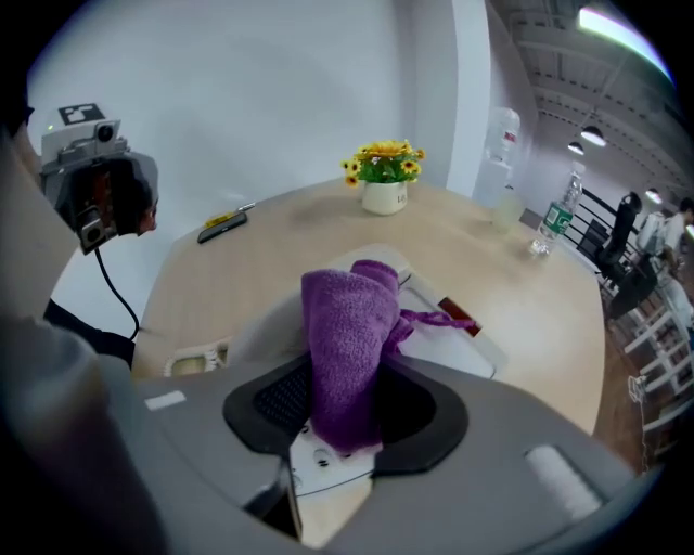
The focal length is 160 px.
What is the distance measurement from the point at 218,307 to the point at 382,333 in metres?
0.273

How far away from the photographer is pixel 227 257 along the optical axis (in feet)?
1.069

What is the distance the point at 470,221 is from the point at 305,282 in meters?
0.449

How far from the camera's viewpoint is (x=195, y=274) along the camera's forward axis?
29.3cm

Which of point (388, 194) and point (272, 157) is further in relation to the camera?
point (272, 157)

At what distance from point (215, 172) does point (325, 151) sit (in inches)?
17.76

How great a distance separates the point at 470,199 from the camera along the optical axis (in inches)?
18.14

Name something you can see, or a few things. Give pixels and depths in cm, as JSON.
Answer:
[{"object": "cloth", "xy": [344, 345], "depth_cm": 7.2}, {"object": "phone", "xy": [223, 227], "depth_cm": 43.0}]

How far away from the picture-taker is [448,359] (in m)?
0.099

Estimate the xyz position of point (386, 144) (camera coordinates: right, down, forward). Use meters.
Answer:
(0.087, -0.293, 0.310)

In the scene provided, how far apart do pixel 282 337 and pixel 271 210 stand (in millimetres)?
496

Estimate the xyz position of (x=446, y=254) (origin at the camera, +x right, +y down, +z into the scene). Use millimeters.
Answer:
(180, -36, 274)

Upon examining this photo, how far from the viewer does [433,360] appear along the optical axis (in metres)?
0.102

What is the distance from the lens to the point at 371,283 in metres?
0.086

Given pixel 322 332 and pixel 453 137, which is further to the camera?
pixel 453 137

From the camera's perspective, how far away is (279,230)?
38.4 cm

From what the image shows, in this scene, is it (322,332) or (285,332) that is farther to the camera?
(285,332)

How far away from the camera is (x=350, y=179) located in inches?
13.18
